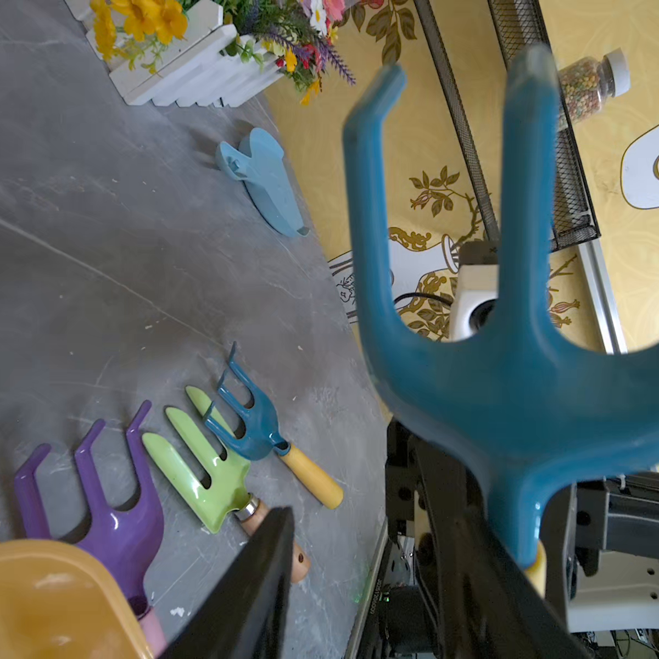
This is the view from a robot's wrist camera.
How far does the hand have to reach forward to get level with the handle at (308, 472)?
(A) 59 mm
(B) 219 mm
(C) 114 mm
(D) 421 mm
-> (B)
Looking at this frame, should the TCP go left to align with the handle at (308, 472)?
(A) Yes
(B) No
-> (A)
